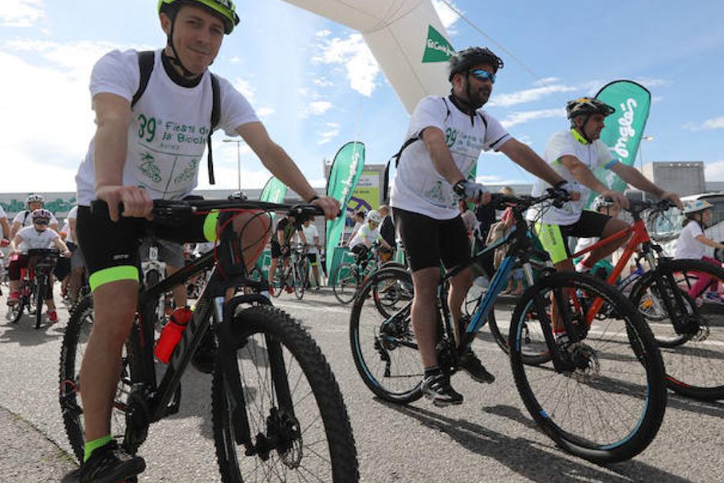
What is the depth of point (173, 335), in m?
2.061
